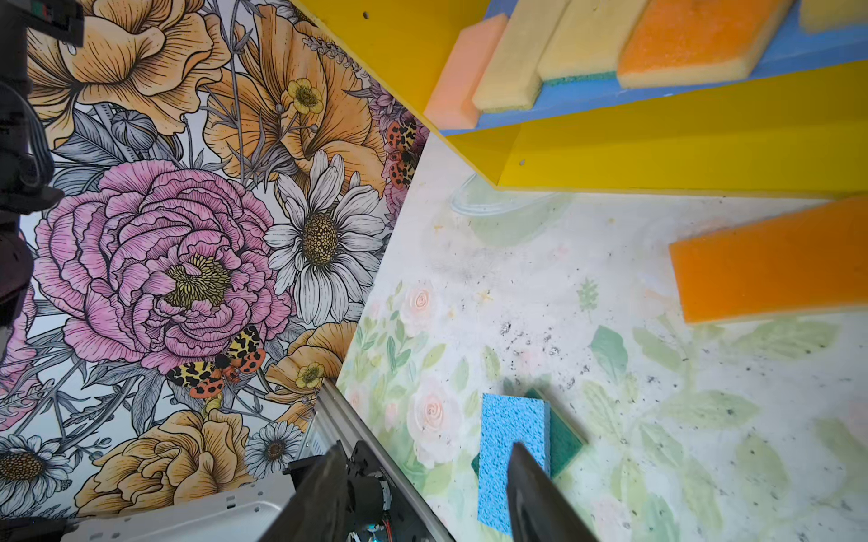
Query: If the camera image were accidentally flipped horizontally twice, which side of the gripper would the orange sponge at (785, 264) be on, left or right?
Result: right
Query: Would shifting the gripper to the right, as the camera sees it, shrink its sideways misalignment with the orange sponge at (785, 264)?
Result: yes
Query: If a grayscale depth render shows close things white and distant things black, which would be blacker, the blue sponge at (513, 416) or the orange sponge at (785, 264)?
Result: the blue sponge
